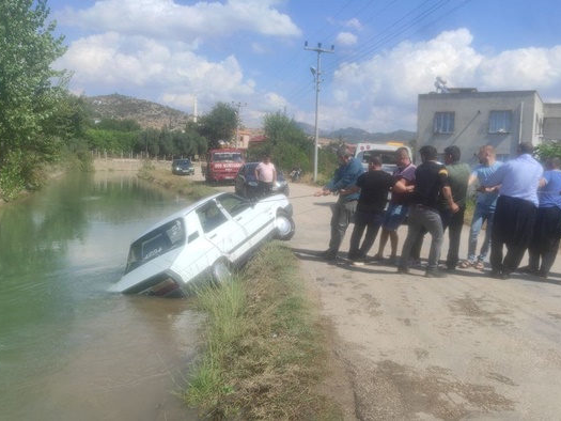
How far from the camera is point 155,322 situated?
7.70 metres

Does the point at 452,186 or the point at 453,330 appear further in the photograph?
the point at 452,186

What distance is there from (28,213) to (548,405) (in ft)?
64.2

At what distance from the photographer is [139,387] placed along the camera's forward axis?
5.63m

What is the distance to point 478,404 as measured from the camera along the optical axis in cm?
412

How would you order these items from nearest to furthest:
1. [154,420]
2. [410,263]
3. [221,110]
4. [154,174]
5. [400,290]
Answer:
[154,420]
[400,290]
[410,263]
[154,174]
[221,110]

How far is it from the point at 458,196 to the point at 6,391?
5784mm

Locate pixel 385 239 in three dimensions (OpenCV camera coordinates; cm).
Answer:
(155, 43, 863)

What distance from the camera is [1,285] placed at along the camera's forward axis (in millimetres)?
10007

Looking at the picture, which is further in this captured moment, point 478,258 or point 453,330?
point 478,258

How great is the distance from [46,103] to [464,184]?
65.4ft

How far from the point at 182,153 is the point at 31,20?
174 ft

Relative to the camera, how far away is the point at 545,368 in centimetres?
471

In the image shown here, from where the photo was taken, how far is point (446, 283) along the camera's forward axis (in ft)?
24.3

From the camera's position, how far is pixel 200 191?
2502 centimetres

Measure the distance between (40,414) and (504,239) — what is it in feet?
18.5

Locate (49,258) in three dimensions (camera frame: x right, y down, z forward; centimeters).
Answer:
(-470, 97, 1235)

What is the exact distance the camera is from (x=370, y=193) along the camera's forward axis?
8.34 metres

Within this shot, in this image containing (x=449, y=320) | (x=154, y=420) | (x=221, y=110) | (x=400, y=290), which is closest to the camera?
(x=154, y=420)

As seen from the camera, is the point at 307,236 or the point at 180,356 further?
the point at 307,236

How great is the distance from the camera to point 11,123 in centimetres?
2208

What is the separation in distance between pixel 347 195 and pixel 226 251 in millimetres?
1985

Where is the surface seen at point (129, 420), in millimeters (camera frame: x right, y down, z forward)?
(-1243, 1738, 4969)
